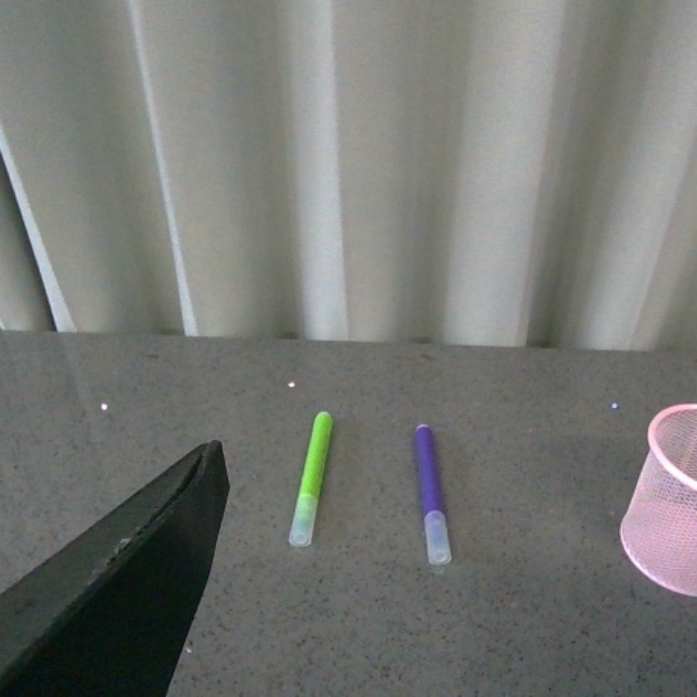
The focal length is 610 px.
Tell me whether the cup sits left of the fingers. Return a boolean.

False

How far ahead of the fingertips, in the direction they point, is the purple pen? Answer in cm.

26.7 cm

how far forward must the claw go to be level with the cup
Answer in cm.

18.4 cm

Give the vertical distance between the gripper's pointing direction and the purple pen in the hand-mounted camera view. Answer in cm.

Down: 26.0 cm

